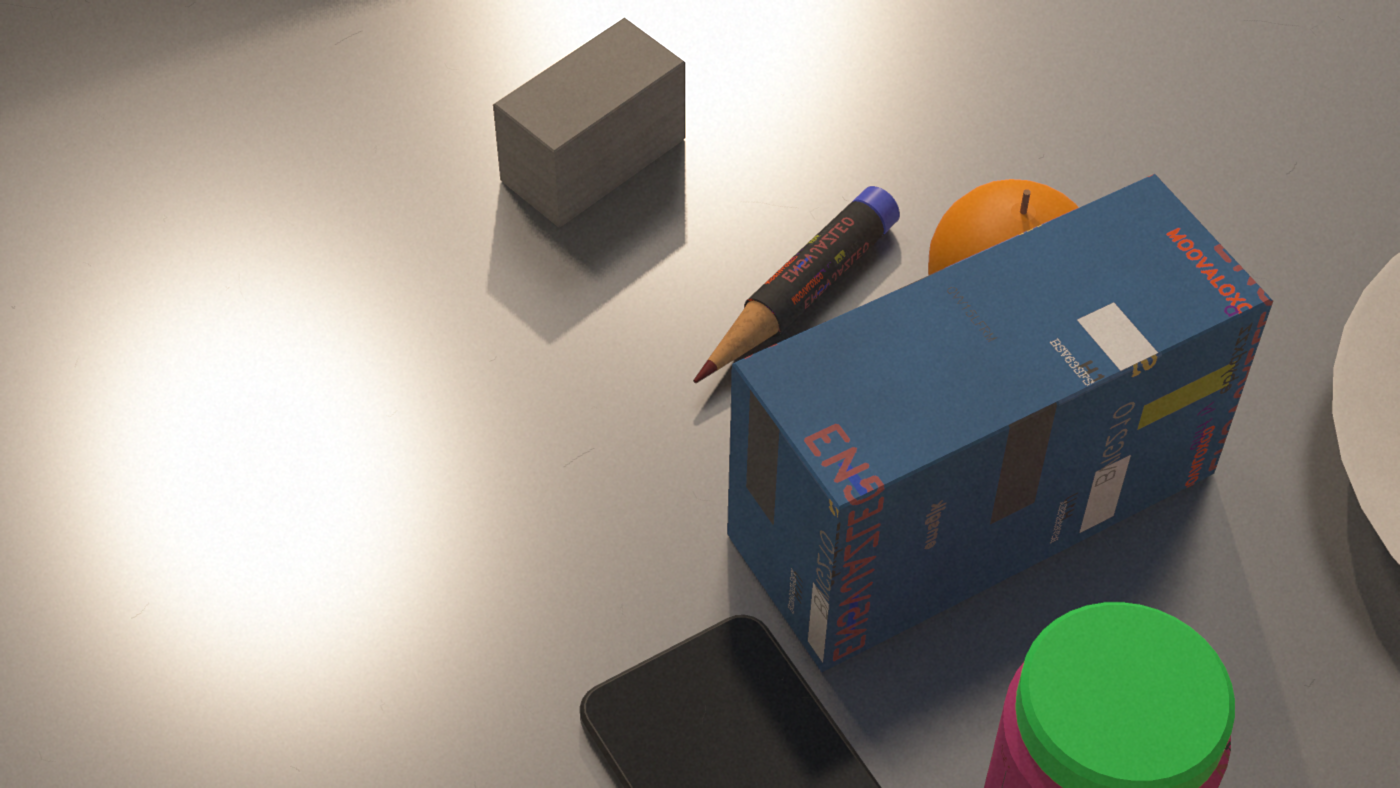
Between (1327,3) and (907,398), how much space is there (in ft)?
1.148

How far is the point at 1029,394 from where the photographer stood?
2.153ft

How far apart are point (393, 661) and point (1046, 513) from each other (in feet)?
0.712

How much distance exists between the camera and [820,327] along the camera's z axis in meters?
0.671

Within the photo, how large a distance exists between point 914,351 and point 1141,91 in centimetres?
25.2

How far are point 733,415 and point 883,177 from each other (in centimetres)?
18.9

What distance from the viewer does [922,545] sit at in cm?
67.7

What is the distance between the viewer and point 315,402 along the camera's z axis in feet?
2.534

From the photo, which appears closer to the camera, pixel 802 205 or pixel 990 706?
pixel 990 706

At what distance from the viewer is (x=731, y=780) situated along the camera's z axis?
0.676 m

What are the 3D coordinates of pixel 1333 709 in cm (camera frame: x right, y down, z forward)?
(20.3, 10.1, 70.2)

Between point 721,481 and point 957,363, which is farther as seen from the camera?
point 721,481

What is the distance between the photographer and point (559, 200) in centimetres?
80.9

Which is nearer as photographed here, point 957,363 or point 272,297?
point 957,363

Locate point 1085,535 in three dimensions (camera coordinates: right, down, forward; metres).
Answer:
(0.130, 0.048, 0.737)

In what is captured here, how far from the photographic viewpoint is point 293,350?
0.786m

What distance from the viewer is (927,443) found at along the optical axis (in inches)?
25.41

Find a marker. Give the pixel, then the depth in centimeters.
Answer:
(806, 275), 78.7 centimeters
